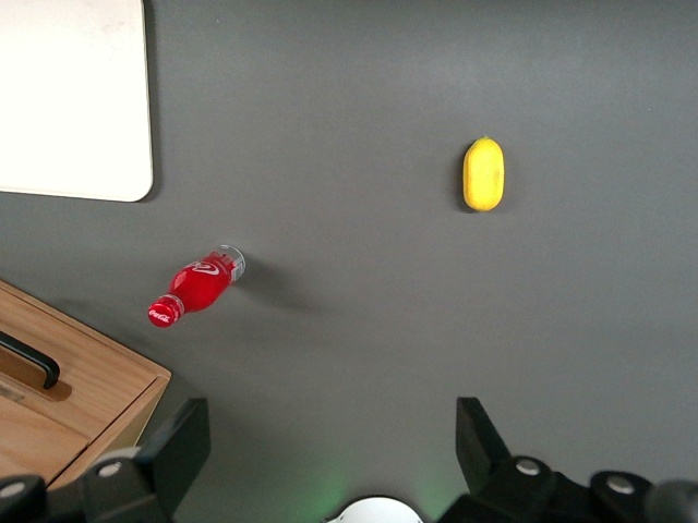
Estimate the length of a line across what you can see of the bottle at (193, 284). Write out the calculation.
Real size ≈ 5.0 cm
Edge pixels: (180, 270), (210, 303)
Size in the image = √((210 − 180)² + (303 − 270)²) = 45 px
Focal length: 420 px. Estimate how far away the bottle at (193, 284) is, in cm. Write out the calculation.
Distance from the camera = focal length × real size ÷ size in the image = 420 × 5.0 ÷ 45 = 46.7 cm
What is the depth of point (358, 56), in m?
0.502
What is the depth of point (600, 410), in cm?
62.0
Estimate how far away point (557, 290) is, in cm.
57.2
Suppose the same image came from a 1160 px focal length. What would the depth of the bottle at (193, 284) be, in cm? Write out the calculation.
Distance from the camera = focal length × real size ÷ size in the image = 1160 × 5.0 ÷ 45 = 128.9 cm
